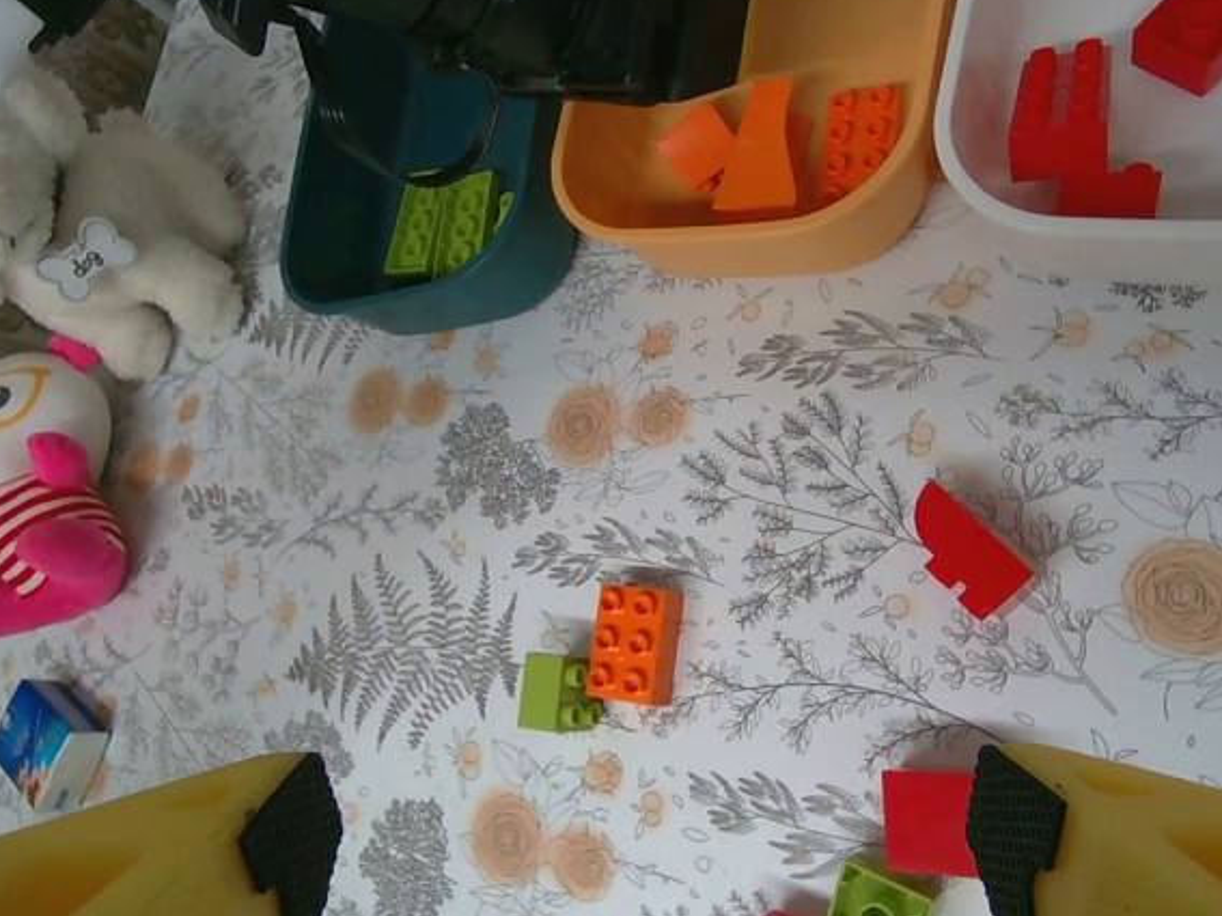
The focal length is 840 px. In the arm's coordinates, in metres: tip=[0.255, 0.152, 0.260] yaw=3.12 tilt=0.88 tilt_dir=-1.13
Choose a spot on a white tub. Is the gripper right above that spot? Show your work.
White tub: pixel (1218, 169)
Going straight down, the gripper lands at: (971, 756)
Error right in the picture ≈ 0.115 m
Error up in the picture ≈ 0.204 m
Picture right, in the arm's axes = (cos(yaw), sin(yaw)) = (cos(3.12), sin(3.12)) = (-1.000, 0.022)
Picture up, in the arm's axes = (-sin(yaw), cos(yaw)) = (-0.022, -1.000)
Move = error right · picture right + error up · picture up = 0.115 · (-1.000, 0.022) + 0.204 · (-0.022, -1.000) = (-0.119, -0.201) m
Target = tip + move = (0.255, 0.152) + (-0.119, -0.201) = (0.136, -0.049) m
Length of the move = √((-0.119)² + (-0.201)²) = 0.234 m
Lined up (within 0.02 m)? 0.234 ≥ 0.02, so no
